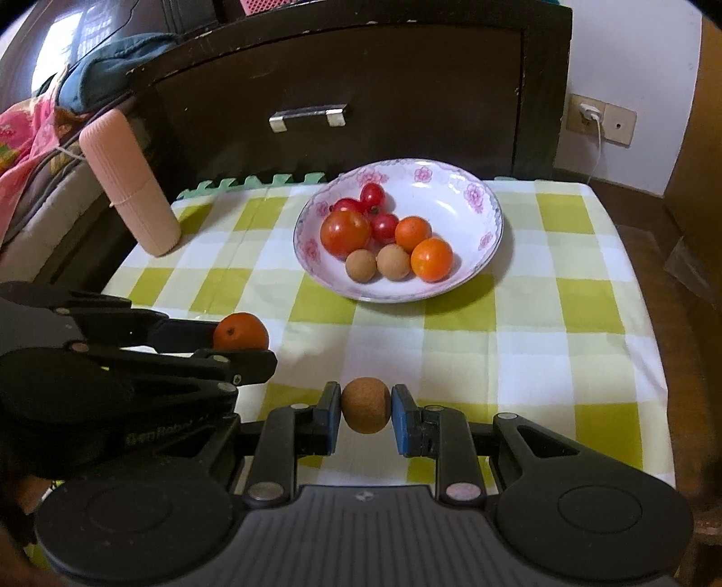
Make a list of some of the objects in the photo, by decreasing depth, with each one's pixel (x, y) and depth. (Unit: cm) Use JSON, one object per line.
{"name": "beige wall socket", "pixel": [618, 123], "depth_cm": 49.9}
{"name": "white charger plug", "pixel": [590, 113], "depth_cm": 48.8}
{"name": "small red tomato", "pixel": [372, 197], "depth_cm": 31.2}
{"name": "white floral plate", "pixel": [460, 209], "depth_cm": 30.5}
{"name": "small red tomato", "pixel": [343, 204], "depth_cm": 30.5}
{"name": "small red tomato", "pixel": [383, 225], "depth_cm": 28.8}
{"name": "red tomato", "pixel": [343, 233], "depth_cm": 27.3}
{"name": "pink cylindrical bottle", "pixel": [108, 144], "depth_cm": 23.6}

